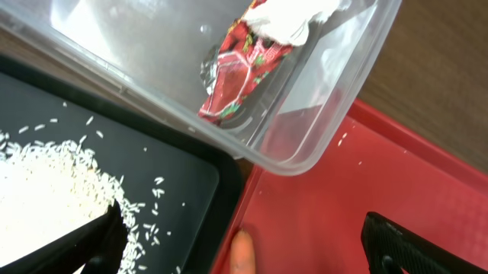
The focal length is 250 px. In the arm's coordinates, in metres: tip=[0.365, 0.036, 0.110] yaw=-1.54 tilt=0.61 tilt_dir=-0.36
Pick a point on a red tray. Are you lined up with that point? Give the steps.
Red tray: at (386, 174)
Going straight down, the gripper lands at: (207, 191)
Gap right in the picture ≈ 0.188 m
Gap up in the picture ≈ 0.012 m
Picture right, in the arm's axes = (cos(yaw), sin(yaw)) = (cos(-1.54), sin(-1.54)) = (0.031, -1.000)
Picture up, in the arm's axes = (-sin(yaw), cos(yaw)) = (1.000, 0.031)
Move = gap right × picture right + gap up × picture up = 0.188 × (0.031, -1.000) + 0.012 × (1.000, 0.031) = (0.018, -0.188) m
New position = tip + move = (0.365, 0.036) + (0.018, -0.188) = (0.383, -0.152) m
Length of the move = √(0.018² + (-0.188)²) = 0.189 m
Lined up (within 0.02 m)? 0.189 ≥ 0.02, so no
